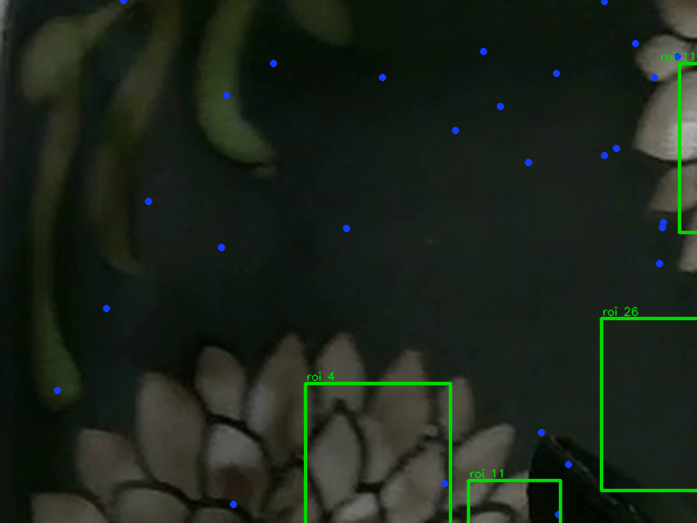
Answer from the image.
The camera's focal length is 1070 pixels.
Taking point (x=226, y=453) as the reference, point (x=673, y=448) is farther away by 0.045 meters.
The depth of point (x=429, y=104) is 0.184 meters.
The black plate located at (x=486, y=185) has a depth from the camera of 0.194 meters.
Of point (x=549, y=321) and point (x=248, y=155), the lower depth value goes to point (x=248, y=155).
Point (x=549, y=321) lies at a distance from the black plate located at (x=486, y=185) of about 0.031 meters.
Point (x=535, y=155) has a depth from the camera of 0.197 meters.
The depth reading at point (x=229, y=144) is 0.167 meters.
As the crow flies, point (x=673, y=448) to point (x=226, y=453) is 0.099 meters.
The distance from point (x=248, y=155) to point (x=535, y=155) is 0.057 meters.
